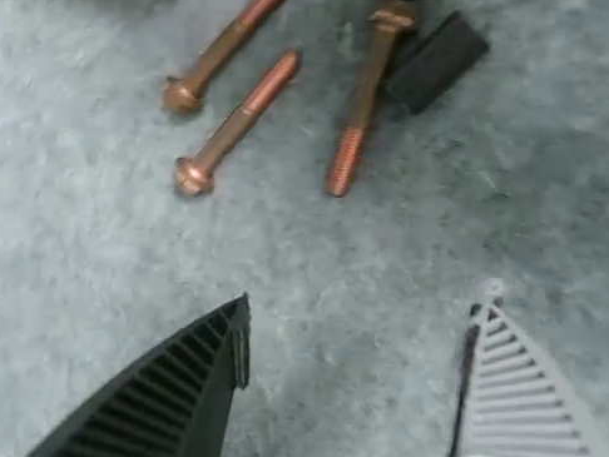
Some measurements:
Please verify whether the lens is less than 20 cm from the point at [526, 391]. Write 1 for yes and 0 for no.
1
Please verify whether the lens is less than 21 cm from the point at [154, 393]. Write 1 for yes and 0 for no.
1
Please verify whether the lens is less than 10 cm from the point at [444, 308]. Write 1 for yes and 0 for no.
0
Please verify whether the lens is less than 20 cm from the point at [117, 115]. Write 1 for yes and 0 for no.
0
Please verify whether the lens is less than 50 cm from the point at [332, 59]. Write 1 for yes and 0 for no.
1
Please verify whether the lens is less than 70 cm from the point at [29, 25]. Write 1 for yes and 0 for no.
1
